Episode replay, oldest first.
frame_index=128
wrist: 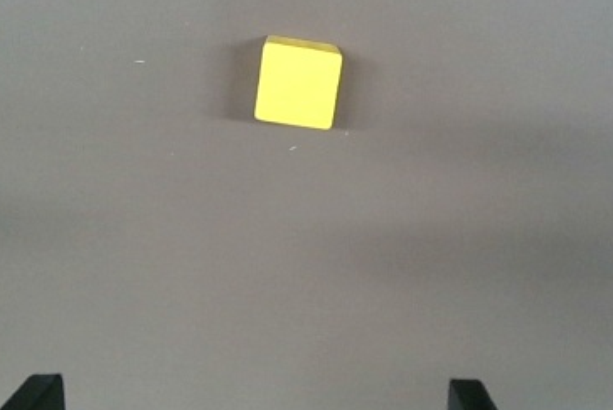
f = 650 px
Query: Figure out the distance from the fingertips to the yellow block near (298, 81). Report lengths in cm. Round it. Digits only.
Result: 27
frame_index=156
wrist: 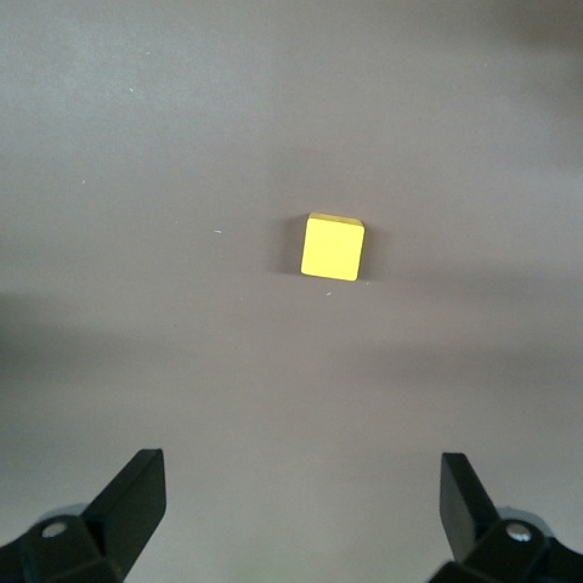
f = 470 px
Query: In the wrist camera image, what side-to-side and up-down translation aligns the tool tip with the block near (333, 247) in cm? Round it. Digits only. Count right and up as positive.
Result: [1, 7]
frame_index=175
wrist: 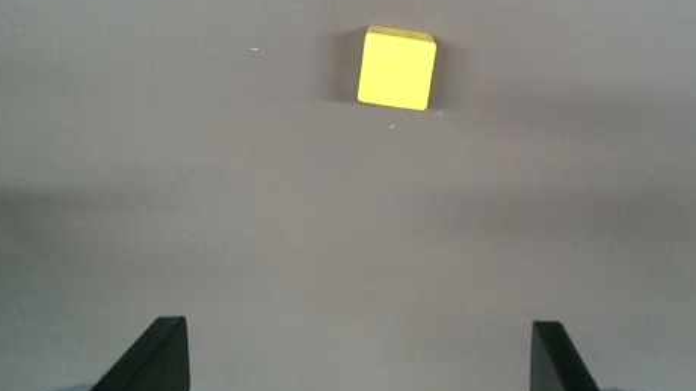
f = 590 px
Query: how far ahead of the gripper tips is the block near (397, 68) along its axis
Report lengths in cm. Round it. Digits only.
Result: 25
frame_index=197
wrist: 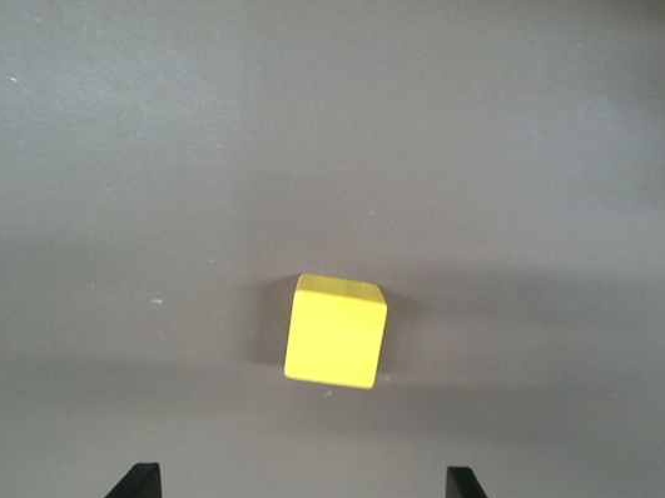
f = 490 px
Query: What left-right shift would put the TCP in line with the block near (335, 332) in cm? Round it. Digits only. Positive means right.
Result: 1
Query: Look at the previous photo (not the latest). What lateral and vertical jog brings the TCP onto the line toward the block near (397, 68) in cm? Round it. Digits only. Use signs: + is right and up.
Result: [1, 7]
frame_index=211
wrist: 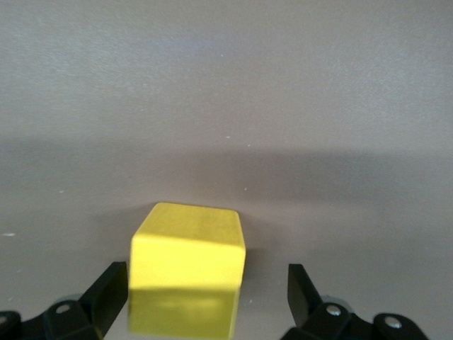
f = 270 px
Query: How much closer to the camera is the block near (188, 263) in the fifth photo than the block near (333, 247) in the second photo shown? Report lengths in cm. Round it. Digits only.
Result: 29
